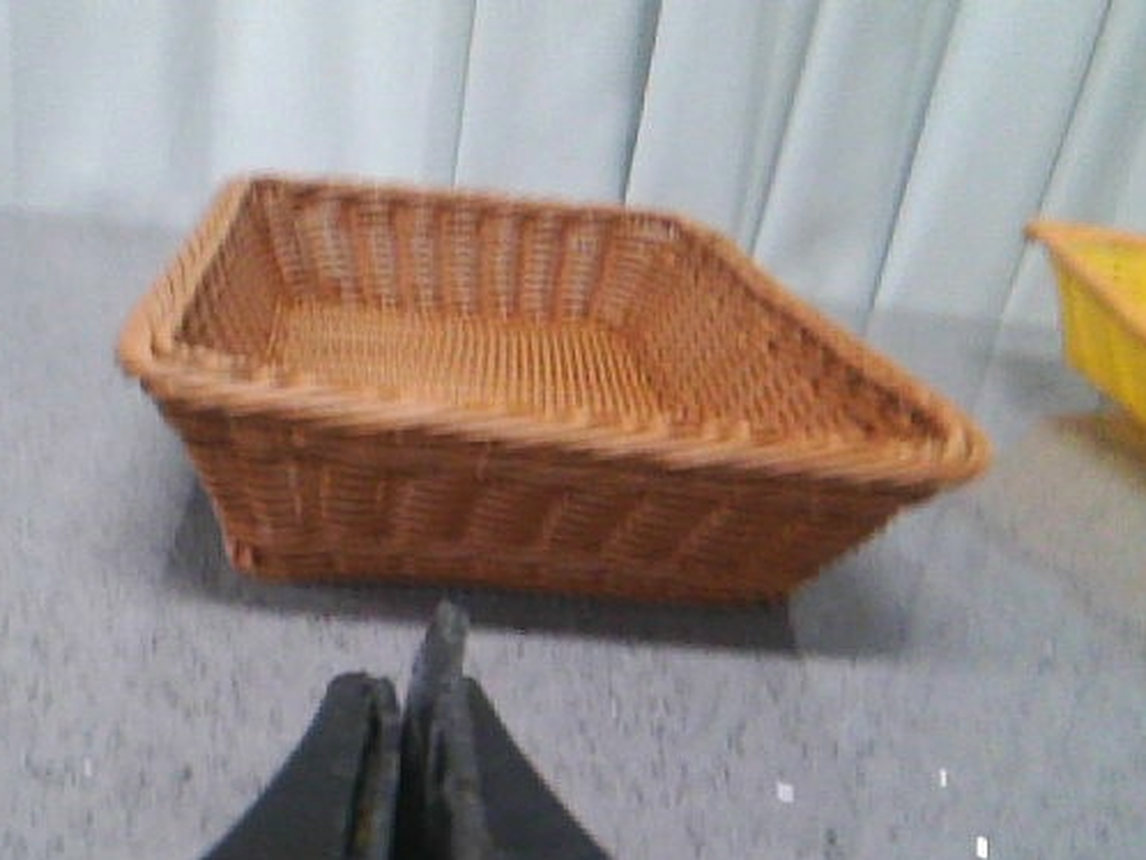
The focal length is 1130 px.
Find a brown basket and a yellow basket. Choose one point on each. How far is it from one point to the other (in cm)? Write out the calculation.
Brown basket: pixel (385, 401), depth ≈ 27.9 cm
Yellow basket: pixel (1117, 327), depth ≈ 52.7 cm
Offset across the image ≈ 33.7 cm
Depth offset = 52.7 - 27.9 = 24.8 cm
Total distance = √(offset across the image² + depth offset²) = √(33.7² + 24.8²) = 41.8 cm
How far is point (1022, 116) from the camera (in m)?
0.741
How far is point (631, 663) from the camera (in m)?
0.311
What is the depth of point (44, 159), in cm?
72.7
